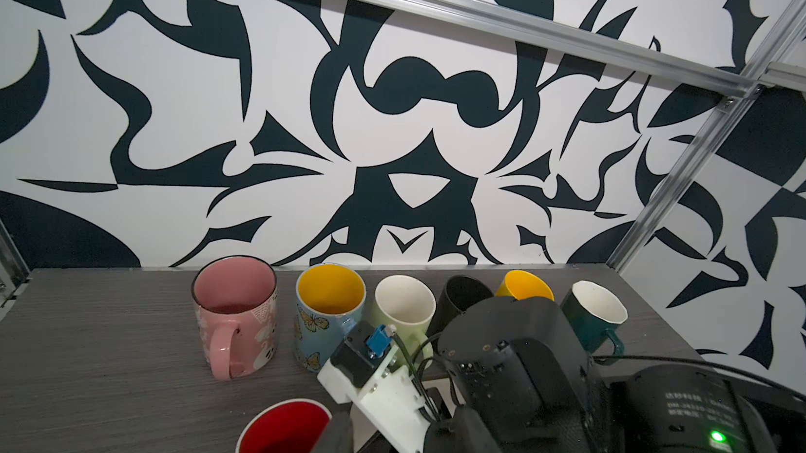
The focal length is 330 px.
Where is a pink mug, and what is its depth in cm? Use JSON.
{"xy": [235, 285], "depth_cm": 40.5}
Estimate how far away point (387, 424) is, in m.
0.223
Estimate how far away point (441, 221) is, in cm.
64.9
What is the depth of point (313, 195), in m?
0.546
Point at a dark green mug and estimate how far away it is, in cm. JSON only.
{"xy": [589, 315], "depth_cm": 49.0}
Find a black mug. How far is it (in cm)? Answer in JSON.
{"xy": [465, 291], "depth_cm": 51.8}
